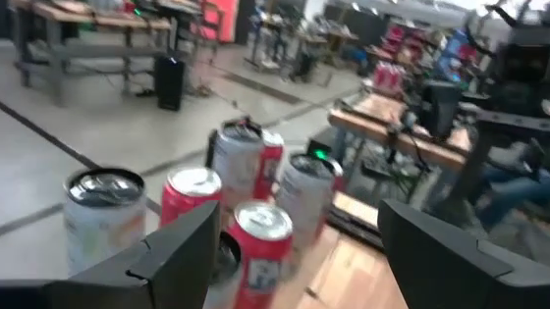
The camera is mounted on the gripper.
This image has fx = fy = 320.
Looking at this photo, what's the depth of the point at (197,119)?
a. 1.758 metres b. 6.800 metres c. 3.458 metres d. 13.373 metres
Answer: c
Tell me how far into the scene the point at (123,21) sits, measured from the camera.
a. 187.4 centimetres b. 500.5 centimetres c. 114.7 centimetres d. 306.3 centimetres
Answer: d
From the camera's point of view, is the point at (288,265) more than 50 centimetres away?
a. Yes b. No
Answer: b
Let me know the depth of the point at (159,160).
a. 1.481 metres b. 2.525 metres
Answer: b
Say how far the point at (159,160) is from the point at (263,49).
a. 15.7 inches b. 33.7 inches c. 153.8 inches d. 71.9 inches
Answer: c
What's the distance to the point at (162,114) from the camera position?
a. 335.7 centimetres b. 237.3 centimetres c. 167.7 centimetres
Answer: a
